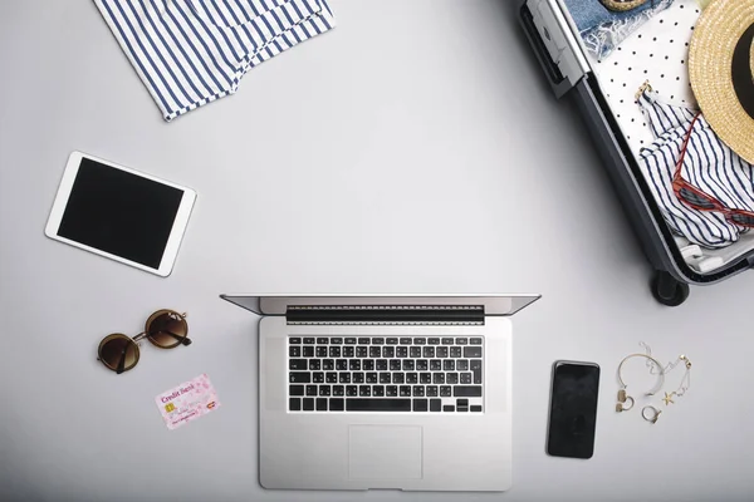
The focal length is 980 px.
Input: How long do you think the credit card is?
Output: Approx. 0.09 metres
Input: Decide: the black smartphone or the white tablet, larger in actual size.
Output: The white tablet
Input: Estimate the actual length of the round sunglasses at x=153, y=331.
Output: Approx. 0.14 metres
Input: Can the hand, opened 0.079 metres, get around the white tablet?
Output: No
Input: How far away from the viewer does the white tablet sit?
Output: Approx. 1.42 metres
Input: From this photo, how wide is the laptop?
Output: Approx. 0.36 metres
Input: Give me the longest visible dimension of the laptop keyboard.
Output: Approx. 0.28 metres
